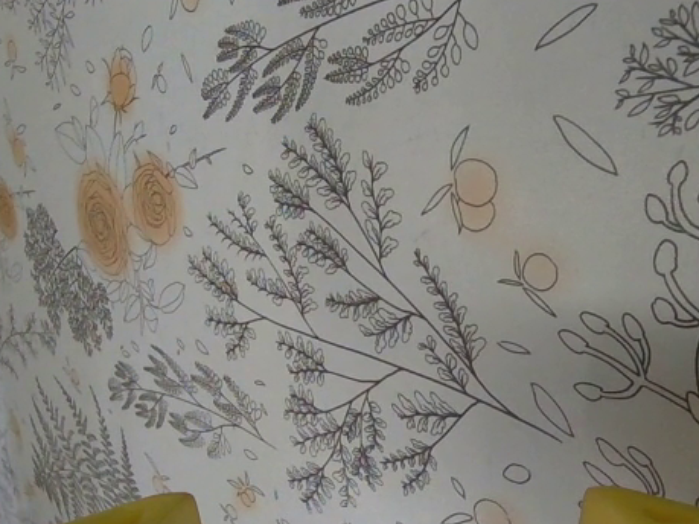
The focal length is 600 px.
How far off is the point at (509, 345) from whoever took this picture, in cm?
I'd estimate 11.0 centimetres.
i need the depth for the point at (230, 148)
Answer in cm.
Approximately 16.0 centimetres.
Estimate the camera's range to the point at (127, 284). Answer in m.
0.218 metres or so.
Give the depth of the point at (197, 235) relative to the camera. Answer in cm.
18.0 centimetres.
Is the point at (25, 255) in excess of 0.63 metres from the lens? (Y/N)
N
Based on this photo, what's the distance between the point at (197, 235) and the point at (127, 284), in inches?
Roughly 2.1 inches.
